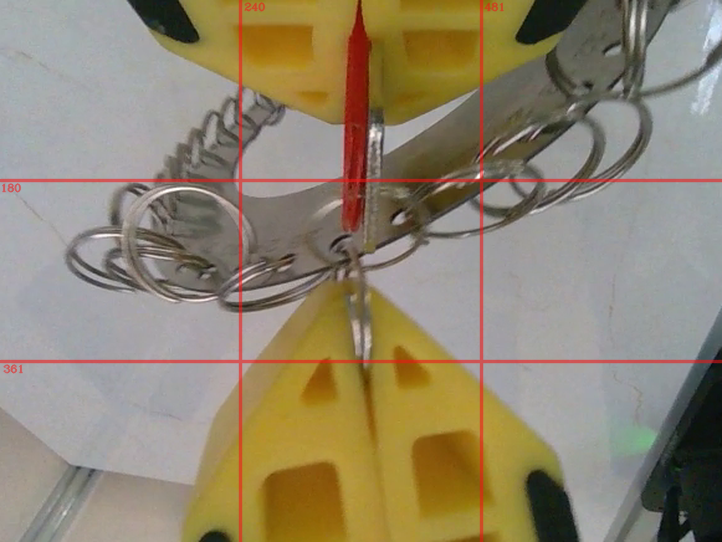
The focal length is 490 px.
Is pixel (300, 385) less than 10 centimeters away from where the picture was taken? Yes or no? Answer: yes
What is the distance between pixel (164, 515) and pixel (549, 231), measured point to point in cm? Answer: About 69.6 centimeters, straight-line.
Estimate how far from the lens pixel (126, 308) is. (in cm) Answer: 38.3 centimeters or so.
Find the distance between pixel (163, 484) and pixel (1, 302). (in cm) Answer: That's roughly 42.9 centimeters.
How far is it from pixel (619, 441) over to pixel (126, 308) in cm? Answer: roughly 39.2 centimeters
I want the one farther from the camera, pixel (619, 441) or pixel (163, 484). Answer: I'd go with pixel (163, 484).
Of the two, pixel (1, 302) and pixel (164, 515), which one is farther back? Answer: Pixel (164, 515) is the farther one.
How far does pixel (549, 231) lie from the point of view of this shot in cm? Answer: Pixel (549, 231) sits about 24.5 centimeters away.
